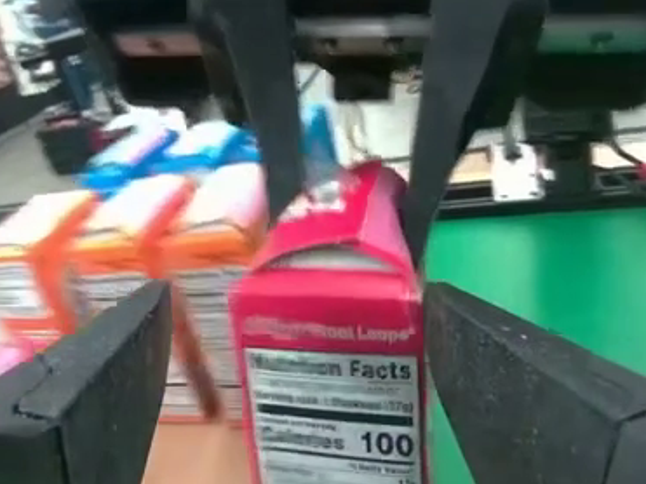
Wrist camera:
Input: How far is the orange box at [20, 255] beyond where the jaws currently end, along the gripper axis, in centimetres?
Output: Still 16.7 cm.
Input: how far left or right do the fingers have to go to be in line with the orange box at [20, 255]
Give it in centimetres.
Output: 12.7 cm left or so.
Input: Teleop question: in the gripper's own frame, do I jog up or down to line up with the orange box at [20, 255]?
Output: You'd move down.
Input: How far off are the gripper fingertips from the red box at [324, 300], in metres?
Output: Around 0.005 m to the red box at [324, 300].
